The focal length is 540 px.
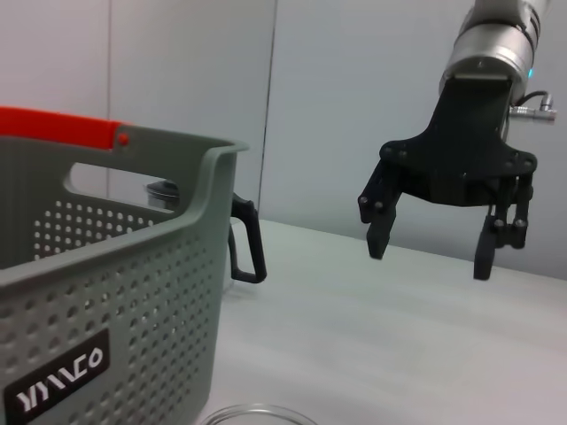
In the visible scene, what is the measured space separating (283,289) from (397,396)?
0.231 meters

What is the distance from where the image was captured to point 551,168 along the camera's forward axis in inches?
32.65

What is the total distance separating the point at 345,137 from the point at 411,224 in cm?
18.5

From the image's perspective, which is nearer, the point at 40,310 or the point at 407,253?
the point at 40,310

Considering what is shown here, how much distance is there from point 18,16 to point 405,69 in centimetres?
58.9

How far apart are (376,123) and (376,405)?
22.63 inches

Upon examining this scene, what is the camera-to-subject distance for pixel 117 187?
647mm

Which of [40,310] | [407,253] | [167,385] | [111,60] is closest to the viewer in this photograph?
[40,310]

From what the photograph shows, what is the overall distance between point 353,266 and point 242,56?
0.385 m

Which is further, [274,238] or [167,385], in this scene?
[274,238]

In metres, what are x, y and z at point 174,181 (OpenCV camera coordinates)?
(-0.078, -0.027, 0.407)

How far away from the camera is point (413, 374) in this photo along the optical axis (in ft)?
1.565

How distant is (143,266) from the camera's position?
10.67 inches

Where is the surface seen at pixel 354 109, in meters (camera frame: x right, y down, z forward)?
(0.130, -0.181, 0.910)

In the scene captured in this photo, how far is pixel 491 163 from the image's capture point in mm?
361

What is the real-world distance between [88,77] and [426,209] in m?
0.573

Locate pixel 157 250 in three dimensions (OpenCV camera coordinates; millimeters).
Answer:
(-62, 17, 278)

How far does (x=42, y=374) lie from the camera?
0.221 metres

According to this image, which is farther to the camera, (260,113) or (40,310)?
(260,113)

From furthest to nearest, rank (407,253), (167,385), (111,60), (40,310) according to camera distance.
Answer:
(407,253), (111,60), (167,385), (40,310)

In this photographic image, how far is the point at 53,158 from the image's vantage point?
1.472 ft

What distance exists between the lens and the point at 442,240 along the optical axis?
0.906m

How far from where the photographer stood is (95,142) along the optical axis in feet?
1.423
